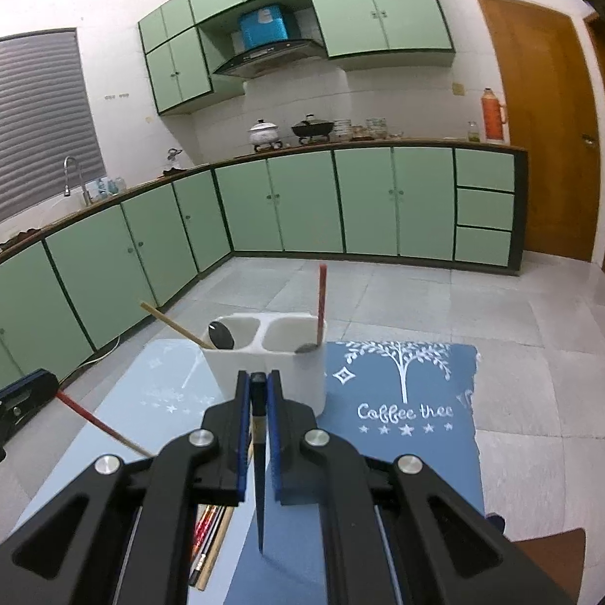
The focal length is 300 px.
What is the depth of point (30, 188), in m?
1.420
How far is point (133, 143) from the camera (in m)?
2.023
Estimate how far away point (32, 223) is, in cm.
148.3
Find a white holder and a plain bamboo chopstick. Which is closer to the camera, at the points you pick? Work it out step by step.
White holder: at (266, 338), depth ≈ 35.3 cm
Plain bamboo chopstick: at (151, 310), depth ≈ 30.9 cm
Comparison: 30.9 < 35.3
Closer: plain bamboo chopstick
